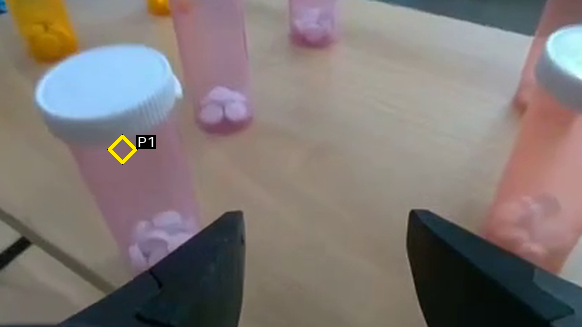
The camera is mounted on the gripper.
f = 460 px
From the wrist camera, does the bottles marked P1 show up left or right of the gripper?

left

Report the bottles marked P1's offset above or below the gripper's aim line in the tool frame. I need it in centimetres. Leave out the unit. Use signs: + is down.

-2.4

